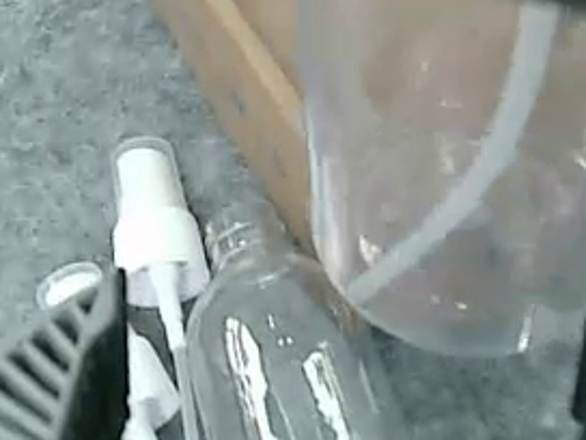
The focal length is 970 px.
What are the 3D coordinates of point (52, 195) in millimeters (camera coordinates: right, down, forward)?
(-65, -7, 261)

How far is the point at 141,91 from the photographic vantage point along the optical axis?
0.911 feet

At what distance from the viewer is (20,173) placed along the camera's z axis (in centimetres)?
26.4

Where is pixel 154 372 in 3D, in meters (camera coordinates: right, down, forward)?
(-0.032, 0.035, 0.225)

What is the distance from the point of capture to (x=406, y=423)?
0.224m

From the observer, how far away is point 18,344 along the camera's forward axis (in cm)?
11.0

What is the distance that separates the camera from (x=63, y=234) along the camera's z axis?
25.6 cm

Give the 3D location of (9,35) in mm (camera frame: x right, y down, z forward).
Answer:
(-85, -55, 285)

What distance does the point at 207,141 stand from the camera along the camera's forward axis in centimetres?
26.9

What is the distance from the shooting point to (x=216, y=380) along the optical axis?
22.7 centimetres

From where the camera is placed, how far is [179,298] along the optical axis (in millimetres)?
235

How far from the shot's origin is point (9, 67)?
280 millimetres
